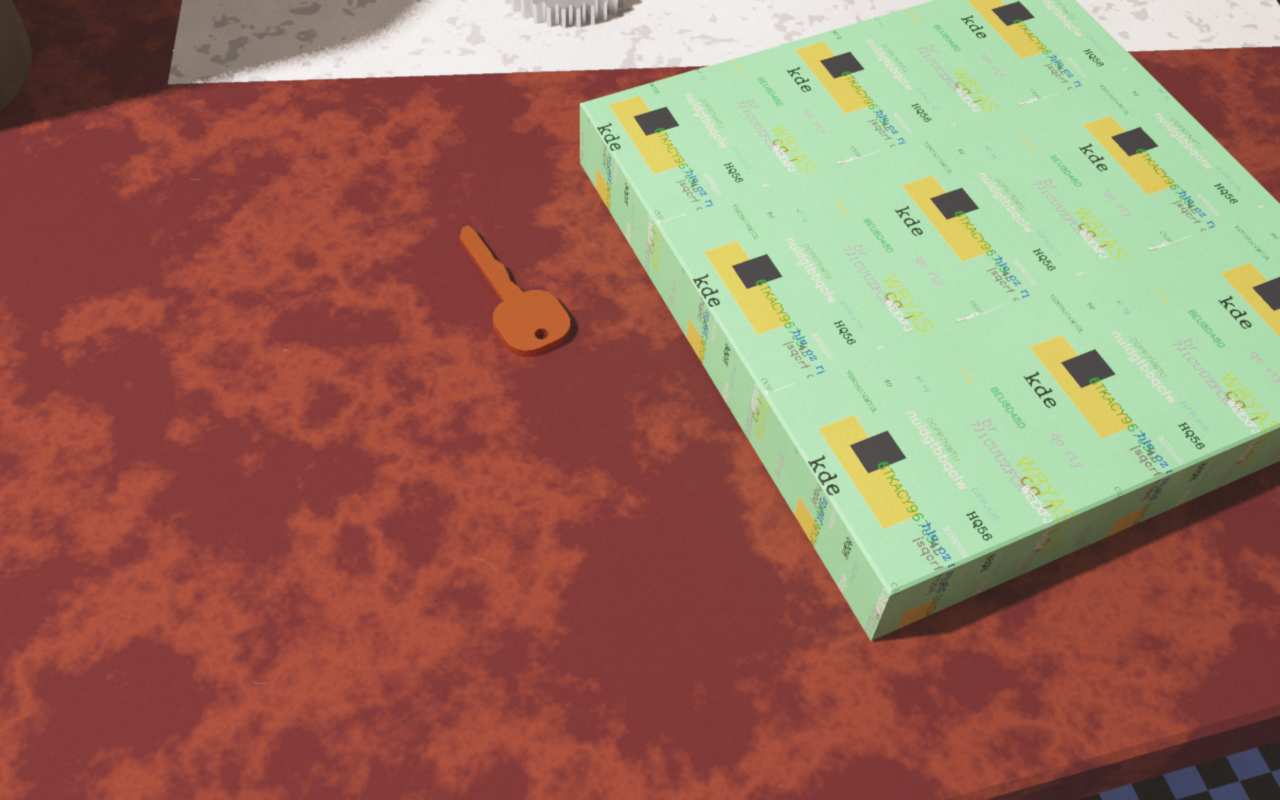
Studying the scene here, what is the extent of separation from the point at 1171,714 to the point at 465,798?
0.168 m

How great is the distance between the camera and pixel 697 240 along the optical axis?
1.183 ft

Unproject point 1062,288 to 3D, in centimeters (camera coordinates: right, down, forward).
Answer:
(11.4, -3.0, 35.5)

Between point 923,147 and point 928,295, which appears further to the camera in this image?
point 923,147

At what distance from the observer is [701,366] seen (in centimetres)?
36.9

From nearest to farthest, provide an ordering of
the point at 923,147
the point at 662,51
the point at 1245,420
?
the point at 1245,420, the point at 923,147, the point at 662,51

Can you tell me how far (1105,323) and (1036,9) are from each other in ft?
0.424

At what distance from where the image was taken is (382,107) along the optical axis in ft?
1.393

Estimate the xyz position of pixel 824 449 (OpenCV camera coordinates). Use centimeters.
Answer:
(4.5, 1.2, 32.2)

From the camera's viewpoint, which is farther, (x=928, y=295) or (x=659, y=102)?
(x=659, y=102)

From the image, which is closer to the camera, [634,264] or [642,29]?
[634,264]

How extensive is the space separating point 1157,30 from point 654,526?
26.9 cm

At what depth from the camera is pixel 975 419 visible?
0.329 metres

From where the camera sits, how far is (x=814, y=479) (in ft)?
1.048

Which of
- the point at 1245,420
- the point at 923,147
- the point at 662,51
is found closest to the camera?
the point at 1245,420

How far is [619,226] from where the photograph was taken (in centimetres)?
39.6

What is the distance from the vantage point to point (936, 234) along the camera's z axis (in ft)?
1.196

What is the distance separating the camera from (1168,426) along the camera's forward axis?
0.330 m

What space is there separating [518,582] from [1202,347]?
189mm

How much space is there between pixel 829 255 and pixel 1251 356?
11.3cm

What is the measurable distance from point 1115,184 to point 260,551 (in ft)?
0.847

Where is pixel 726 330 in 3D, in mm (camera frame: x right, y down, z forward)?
(23, -18, 343)

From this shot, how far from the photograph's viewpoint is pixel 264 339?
36.9 centimetres
